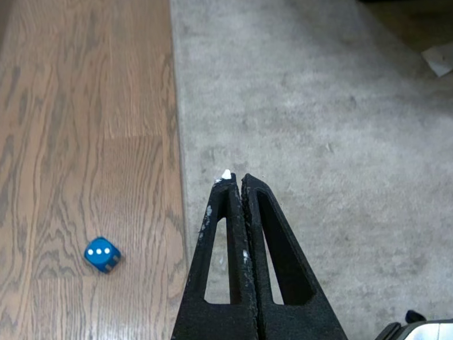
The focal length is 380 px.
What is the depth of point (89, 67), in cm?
89.2
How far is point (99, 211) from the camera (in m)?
0.74
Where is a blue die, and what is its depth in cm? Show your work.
Position in the image: (101, 252)
Opposite edges: (89, 244), (115, 264)
Span in the image = √((115 − 89)² + (264 − 244)²) = 33 px
True span ≈ 5.9 cm
Depth = focal length × true span ÷ span in the image = 380 × 5.9 ÷ 33 = 67.9 cm
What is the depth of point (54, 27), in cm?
94.6
